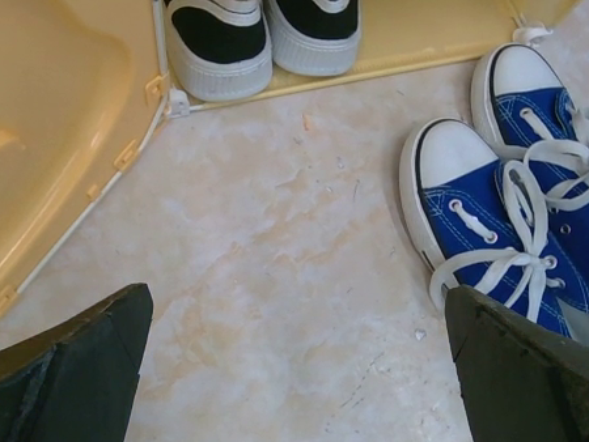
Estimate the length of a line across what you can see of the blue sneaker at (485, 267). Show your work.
Real size ≈ 9.5 cm
Endpoints: (432, 297), (550, 232)
Size in pixels = √((550 − 432)² + (297 − 232)²) = 135 px
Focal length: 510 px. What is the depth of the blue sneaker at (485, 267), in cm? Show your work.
Distance from the camera = focal length × real size / size in pixels = 510 × 9.5 / 135 = 35.9 cm
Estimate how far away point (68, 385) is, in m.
0.098
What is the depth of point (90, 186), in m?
0.332
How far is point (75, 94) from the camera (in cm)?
27.6
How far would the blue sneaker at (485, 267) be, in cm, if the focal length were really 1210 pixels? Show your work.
Distance from the camera = focal length × real size / size in pixels = 1210 × 9.5 / 135 = 85.1 cm
